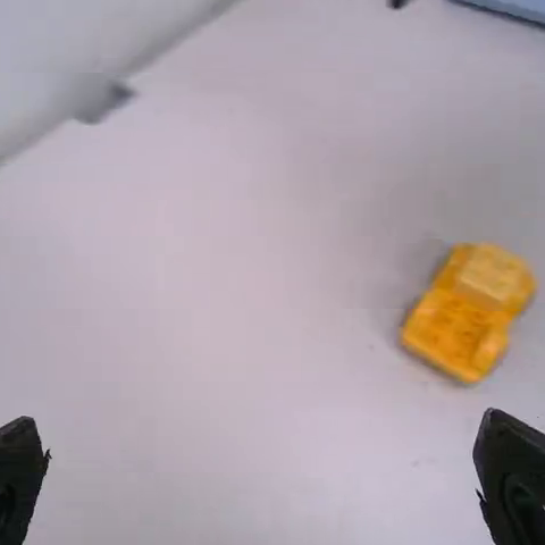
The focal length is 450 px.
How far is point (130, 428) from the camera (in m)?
0.284
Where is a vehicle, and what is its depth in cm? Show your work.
Position in the image: (463, 311)
Edges: (434, 367), (508, 251)
Apparent span = sqrt((508 - 434)^2 + (367 - 251)^2) = 138 px
Actual span ≈ 9.1 cm
Depth = focal length * actual span / apparent span = 450 * 9.1 / 138 = 29.7 cm
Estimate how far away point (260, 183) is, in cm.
38.7
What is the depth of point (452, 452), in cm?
26.5
